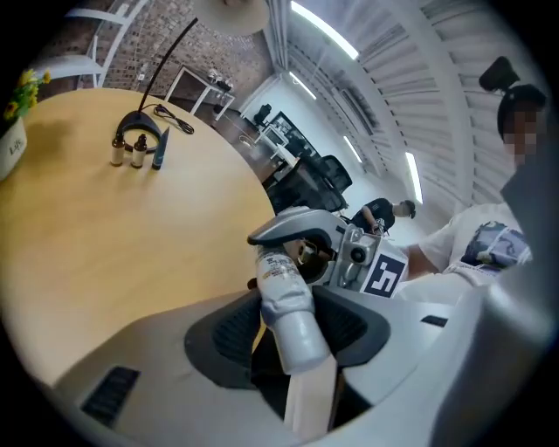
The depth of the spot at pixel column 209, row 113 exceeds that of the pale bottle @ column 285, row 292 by 2.37 meters.
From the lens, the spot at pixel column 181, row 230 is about 0.24 meters away.
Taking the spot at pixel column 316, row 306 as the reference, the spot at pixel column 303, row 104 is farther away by 3.86 meters.
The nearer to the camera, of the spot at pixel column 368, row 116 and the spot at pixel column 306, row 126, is the spot at pixel column 368, row 116.
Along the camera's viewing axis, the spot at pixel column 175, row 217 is 0.24 meters out.
